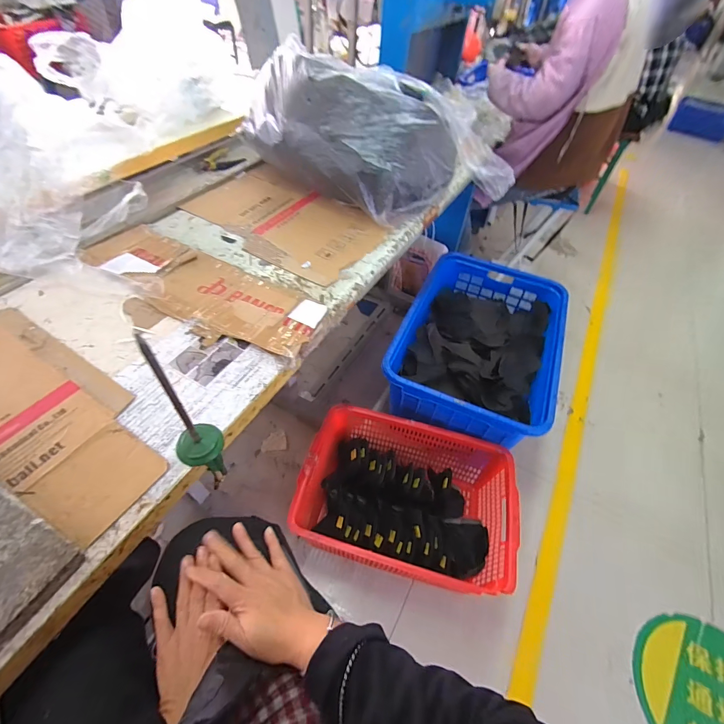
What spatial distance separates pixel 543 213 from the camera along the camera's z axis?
1.84 metres

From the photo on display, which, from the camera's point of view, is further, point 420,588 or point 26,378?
point 420,588

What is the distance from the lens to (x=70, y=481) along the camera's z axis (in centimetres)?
48.1

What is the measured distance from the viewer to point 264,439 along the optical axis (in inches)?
53.00

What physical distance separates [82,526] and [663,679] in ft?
4.64

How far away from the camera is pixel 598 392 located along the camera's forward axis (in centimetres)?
180.3

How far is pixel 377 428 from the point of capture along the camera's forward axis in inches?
49.63

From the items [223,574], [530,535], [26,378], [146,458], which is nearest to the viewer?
[223,574]

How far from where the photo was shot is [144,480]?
1.593 ft

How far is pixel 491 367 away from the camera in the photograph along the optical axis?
123.9 cm

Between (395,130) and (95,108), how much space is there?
96.9cm

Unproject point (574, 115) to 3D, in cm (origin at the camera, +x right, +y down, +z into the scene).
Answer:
(74.4, -86.2, 129.1)

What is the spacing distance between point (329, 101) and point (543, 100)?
0.92m

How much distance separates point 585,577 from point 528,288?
1.02 m

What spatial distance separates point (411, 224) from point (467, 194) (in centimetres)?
79.2

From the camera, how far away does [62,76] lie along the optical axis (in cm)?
105.6

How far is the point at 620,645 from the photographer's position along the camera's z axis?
3.329 feet

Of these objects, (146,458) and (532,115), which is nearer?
(146,458)

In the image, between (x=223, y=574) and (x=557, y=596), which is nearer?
(x=223, y=574)

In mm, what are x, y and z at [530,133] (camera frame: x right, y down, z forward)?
(638, -868, 1397)

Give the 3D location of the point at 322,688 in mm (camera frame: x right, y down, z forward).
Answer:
(-40, 329, 371)

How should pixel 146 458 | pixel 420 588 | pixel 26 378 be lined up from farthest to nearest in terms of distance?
pixel 420 588 > pixel 26 378 > pixel 146 458

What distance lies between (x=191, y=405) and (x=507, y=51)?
1.76 m
